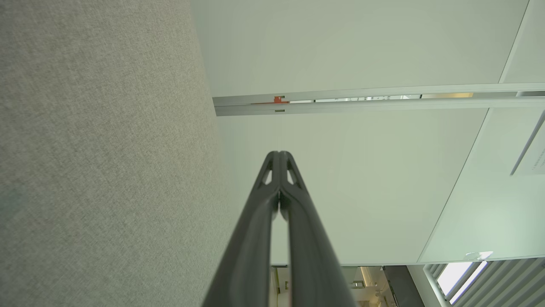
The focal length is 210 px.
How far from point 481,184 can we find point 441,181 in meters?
0.167

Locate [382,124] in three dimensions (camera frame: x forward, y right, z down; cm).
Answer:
(68.9, 36.6, -7.4)

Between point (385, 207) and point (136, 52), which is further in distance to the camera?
point (385, 207)

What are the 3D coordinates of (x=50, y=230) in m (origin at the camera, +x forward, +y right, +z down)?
(0.124, -0.143, 0.054)

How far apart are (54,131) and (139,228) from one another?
114mm

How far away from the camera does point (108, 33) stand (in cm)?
17.1

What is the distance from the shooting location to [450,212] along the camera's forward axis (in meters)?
0.854

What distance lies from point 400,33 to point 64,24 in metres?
0.684

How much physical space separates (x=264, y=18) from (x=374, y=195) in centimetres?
75.8

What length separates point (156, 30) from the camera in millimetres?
235

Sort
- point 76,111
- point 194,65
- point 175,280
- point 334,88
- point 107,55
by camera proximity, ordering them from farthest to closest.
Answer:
point 334,88 > point 194,65 > point 175,280 > point 107,55 > point 76,111

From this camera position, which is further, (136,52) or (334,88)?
(334,88)

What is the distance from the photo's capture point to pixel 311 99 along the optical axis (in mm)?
690

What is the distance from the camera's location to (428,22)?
533mm

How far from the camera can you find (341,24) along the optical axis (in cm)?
56.5

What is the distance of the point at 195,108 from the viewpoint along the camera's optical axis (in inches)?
12.72

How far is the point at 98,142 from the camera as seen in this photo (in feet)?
0.525

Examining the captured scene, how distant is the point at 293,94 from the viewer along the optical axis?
0.692 meters

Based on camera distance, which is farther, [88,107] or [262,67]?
[262,67]

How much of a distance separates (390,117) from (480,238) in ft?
2.730

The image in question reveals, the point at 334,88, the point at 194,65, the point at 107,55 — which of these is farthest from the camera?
the point at 334,88

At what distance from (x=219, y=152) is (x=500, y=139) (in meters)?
0.934

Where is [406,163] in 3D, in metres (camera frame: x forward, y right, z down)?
(0.742, 0.484, 0.060)
